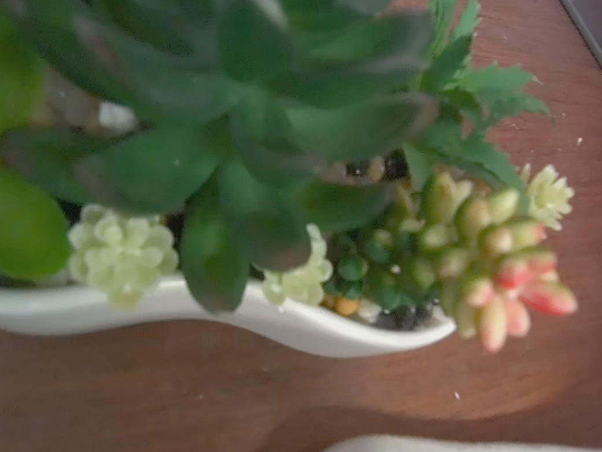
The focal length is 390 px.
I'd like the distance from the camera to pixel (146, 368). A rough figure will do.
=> Approximately 5 in
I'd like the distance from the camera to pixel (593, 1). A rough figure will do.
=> Approximately 11 in
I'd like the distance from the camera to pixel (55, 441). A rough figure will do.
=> Approximately 4 in
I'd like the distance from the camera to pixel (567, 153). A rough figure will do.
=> Approximately 9 in
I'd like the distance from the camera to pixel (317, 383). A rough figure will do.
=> Approximately 5 in
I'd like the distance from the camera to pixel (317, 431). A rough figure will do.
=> Approximately 5 in
